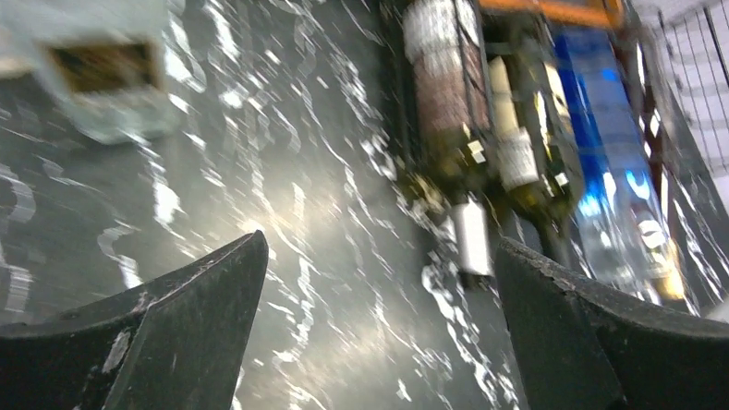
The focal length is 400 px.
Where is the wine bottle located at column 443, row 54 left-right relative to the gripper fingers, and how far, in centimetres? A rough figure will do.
Best guess: 5 cm right.

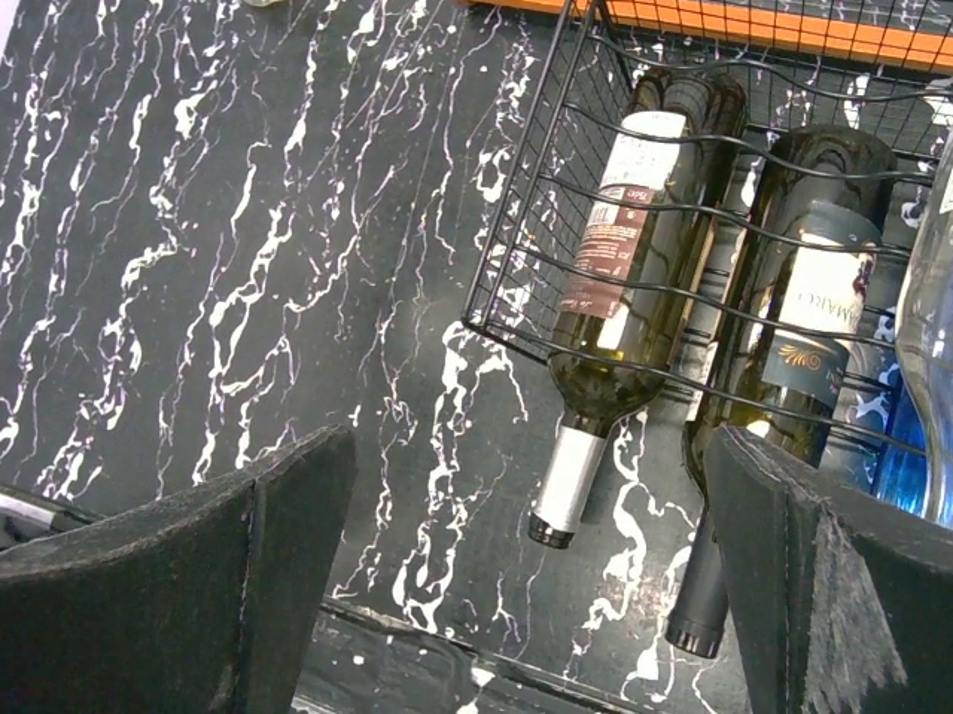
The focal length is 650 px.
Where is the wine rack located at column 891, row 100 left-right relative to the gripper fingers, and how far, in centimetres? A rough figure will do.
Best guess: 22 cm right.

